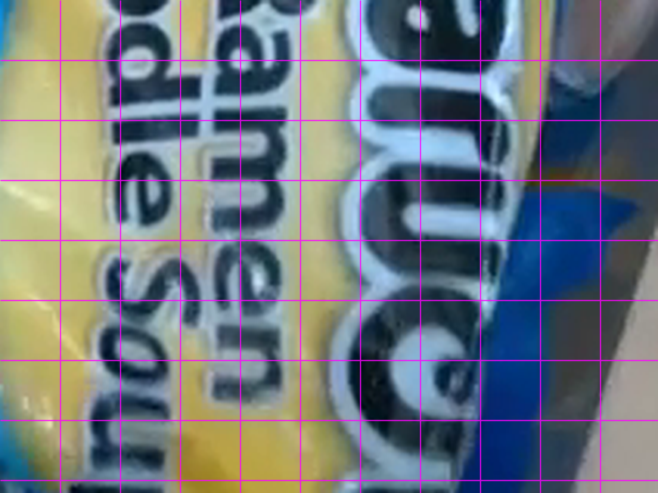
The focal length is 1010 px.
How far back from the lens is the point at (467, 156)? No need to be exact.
8 centimeters
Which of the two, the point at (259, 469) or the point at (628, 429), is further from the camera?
The point at (628, 429)
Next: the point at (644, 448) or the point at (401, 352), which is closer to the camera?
The point at (401, 352)
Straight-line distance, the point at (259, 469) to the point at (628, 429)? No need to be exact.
16 centimeters
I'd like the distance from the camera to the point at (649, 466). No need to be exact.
22 centimeters
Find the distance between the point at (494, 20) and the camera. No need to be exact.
8 centimeters
